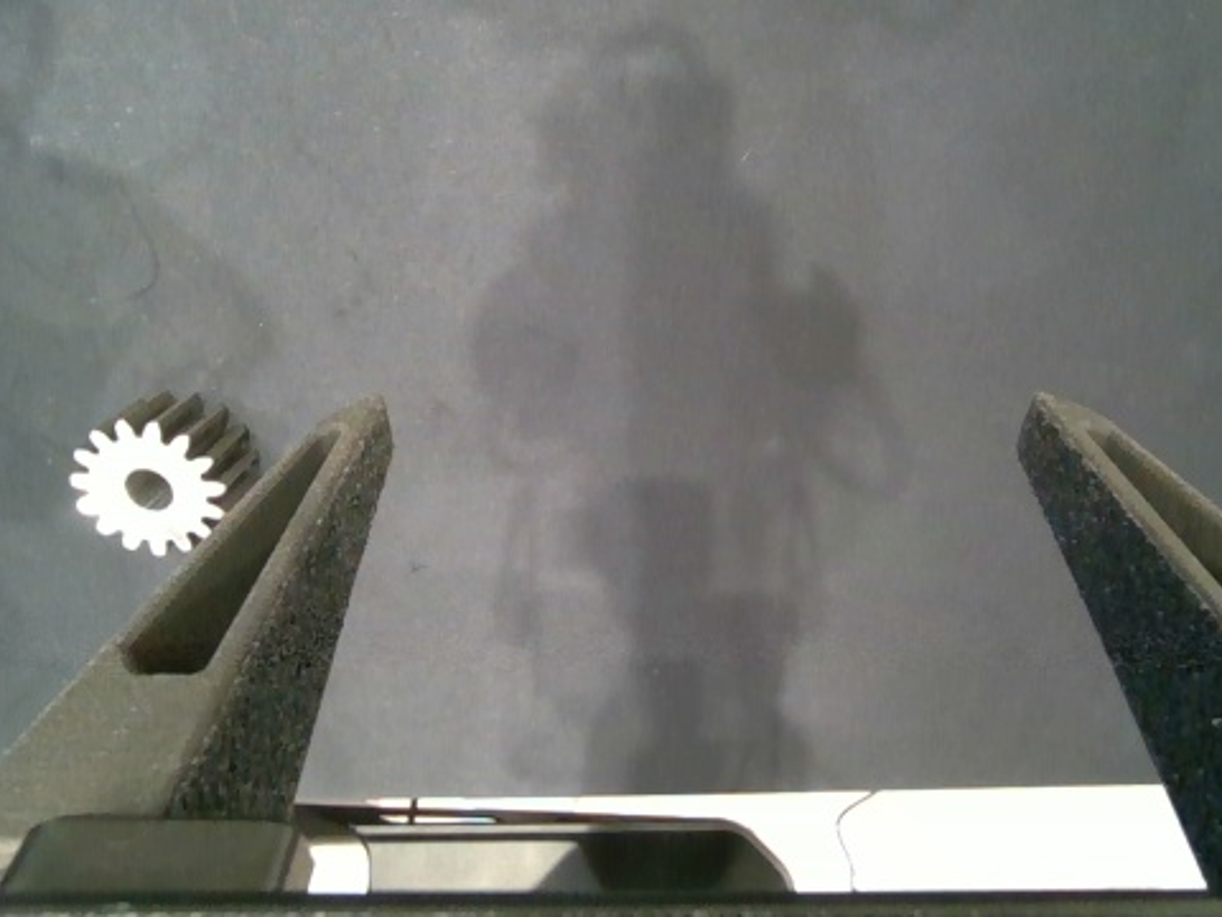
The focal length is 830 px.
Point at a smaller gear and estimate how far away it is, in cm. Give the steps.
Location: (169, 462)
Opposite edges: (99, 533), (224, 408)
Size in the image = sqrt((224 - 99)**2 + (533 - 408)**2) = 177 px
Physical size ~ 5.8 cm
Distance from the camera = focal length * physical size / size in the image = 830 * 5.8 / 177 = 27.2 cm
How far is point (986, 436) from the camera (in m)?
0.308
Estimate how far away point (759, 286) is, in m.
0.283
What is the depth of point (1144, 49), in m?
0.257
